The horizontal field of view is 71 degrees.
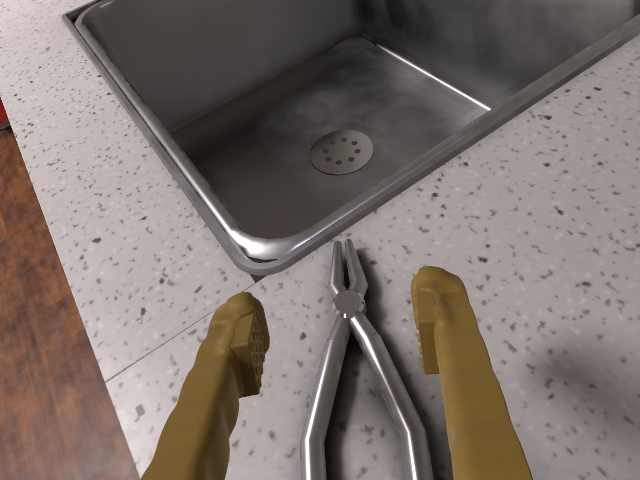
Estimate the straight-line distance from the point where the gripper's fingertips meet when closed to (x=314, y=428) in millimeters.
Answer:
53

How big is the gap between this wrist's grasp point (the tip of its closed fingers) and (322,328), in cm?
5.4

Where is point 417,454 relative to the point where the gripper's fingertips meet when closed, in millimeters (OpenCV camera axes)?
(30, 55, 2)

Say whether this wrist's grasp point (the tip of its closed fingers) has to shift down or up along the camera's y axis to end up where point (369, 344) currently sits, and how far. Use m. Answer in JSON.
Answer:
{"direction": "down", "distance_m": 0.019}

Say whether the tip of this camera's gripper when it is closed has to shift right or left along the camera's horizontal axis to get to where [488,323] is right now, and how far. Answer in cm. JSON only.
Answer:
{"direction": "right", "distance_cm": 7.2}

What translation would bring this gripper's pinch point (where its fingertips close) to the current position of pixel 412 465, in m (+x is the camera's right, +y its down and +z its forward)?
(0.028, 0.059, 0.001)

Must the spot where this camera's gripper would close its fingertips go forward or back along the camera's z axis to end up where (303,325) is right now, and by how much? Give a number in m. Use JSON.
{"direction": "forward", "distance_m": 0.054}

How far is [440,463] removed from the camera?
0.589ft

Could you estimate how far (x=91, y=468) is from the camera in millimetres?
1122

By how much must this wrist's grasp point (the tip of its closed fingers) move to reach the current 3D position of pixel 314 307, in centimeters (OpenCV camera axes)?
(-1.0, 0.7, 5.9)

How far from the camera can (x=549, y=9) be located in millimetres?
417

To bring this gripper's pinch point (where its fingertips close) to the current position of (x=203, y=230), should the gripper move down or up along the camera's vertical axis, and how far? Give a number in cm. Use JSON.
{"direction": "up", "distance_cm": 3.3}

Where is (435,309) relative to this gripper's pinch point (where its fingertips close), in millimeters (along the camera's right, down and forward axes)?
(28, -7, -34)

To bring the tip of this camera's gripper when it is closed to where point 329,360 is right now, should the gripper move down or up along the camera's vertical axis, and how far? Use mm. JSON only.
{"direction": "down", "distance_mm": 26}

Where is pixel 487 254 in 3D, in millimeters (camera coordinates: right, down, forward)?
(86, 7, 232)

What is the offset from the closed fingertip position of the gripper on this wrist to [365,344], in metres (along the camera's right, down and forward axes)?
(0.014, 0.020, 0.033)

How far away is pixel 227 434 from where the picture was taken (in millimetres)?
113

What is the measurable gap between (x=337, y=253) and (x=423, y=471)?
109 mm
